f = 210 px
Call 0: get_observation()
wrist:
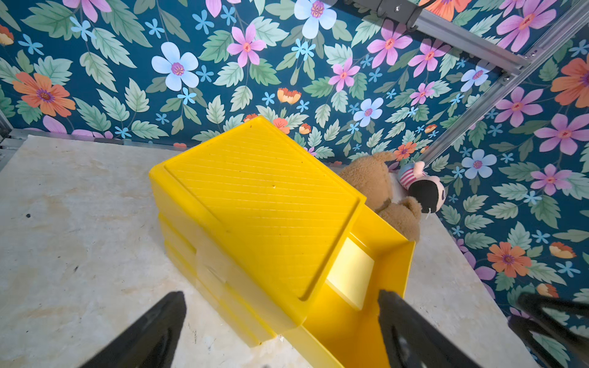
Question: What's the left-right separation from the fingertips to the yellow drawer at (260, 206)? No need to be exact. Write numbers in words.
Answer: Twenty-seven millimetres to the left.

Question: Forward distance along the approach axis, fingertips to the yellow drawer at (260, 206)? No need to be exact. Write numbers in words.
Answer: One hundred thirty-two millimetres.

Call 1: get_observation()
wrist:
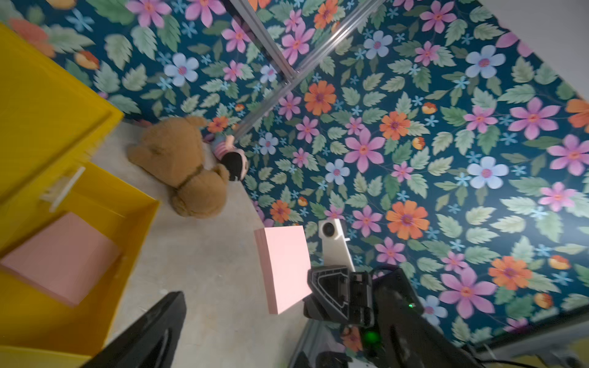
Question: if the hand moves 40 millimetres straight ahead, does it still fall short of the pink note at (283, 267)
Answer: Yep.

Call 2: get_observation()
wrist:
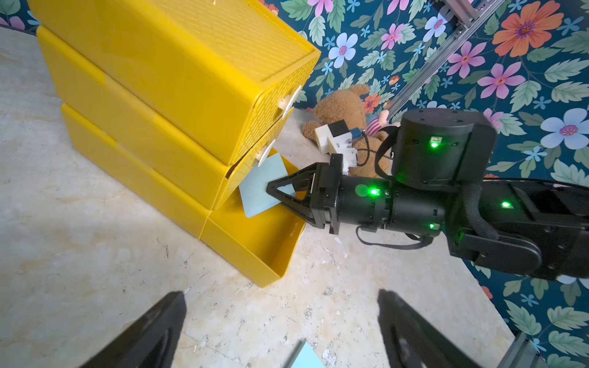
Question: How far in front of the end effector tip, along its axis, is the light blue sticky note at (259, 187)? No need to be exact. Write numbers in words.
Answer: One hundred eighty-nine millimetres.

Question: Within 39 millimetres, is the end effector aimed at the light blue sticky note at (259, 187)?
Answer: Nope.

